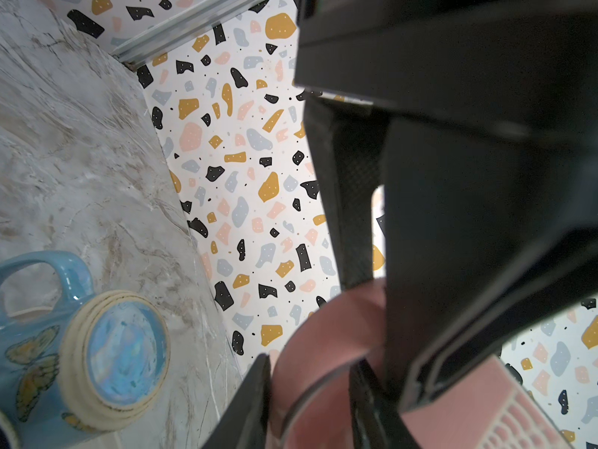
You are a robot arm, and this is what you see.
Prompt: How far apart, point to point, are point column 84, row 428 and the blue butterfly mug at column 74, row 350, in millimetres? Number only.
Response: 41

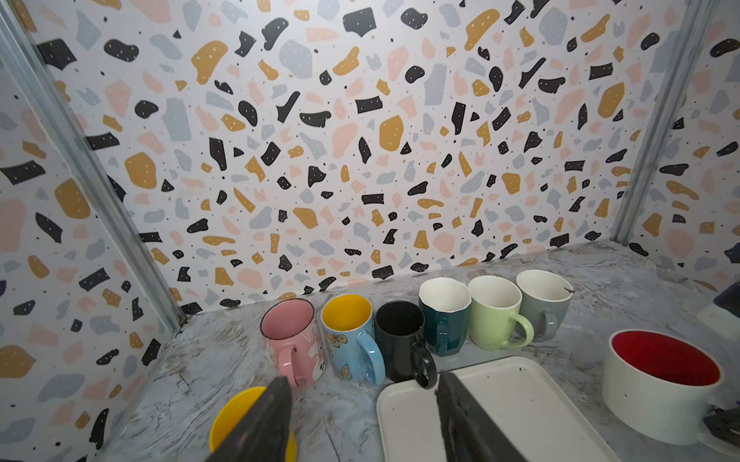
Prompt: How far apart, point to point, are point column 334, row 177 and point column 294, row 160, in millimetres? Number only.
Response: 90

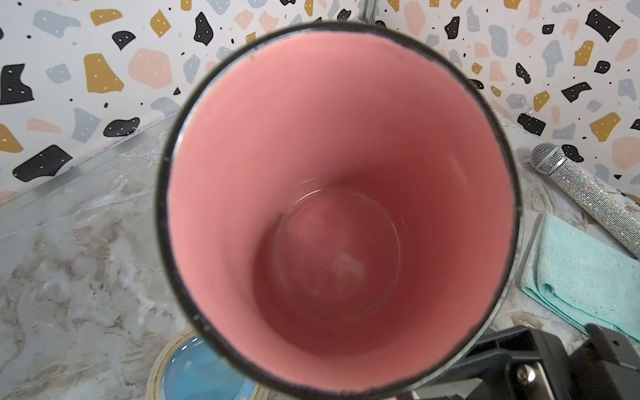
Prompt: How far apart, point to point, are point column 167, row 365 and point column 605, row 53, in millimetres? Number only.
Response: 750

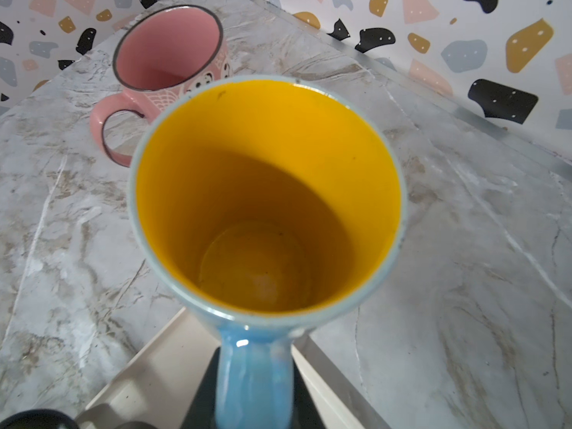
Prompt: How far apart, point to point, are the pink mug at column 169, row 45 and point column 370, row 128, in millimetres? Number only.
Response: 211

